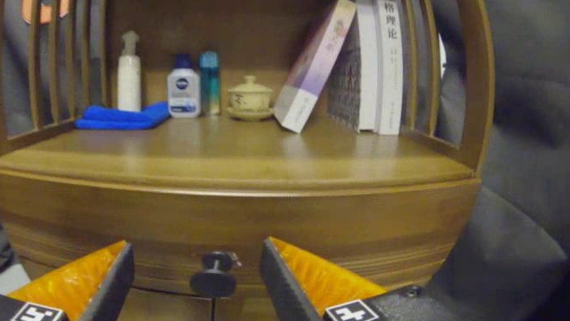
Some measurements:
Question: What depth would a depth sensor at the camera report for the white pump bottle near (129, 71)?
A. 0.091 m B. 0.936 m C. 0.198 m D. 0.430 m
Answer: D. 0.430 m

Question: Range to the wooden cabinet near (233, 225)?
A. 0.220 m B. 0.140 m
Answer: A. 0.220 m

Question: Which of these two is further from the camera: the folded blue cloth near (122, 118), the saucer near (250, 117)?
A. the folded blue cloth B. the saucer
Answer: B. the saucer

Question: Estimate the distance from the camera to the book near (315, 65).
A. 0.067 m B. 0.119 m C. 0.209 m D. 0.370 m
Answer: D. 0.370 m

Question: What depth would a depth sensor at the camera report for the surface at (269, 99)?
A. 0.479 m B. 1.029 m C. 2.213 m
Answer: A. 0.479 m

